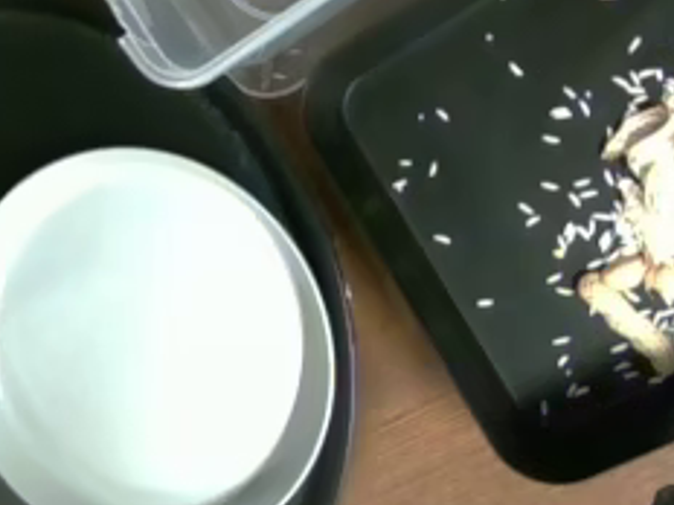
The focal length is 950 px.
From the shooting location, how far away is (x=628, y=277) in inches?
15.51

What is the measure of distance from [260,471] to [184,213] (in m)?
0.122

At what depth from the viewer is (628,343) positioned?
15.76 inches

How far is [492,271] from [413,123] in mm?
69

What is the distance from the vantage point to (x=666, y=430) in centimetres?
38.4

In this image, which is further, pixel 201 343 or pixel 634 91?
pixel 201 343

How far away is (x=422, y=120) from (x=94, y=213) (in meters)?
0.154

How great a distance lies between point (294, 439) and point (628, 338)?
145 millimetres

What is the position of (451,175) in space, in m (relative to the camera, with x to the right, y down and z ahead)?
(0.046, -0.032, 0.402)

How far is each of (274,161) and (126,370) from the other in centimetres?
12.6

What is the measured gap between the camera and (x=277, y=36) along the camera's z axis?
1.001 ft

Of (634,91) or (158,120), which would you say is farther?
(158,120)

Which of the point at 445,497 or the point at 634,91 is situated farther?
the point at 445,497

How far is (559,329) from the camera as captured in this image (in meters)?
0.405

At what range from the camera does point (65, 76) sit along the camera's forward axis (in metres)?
0.424

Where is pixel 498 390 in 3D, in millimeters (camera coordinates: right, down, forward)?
(65, 56, 412)

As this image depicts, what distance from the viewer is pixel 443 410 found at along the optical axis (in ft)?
1.378

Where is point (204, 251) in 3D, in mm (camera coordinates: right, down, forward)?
(-60, -1, 422)

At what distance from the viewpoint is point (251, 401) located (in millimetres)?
430

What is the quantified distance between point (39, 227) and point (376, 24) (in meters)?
0.181

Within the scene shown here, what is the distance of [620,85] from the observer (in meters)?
0.384
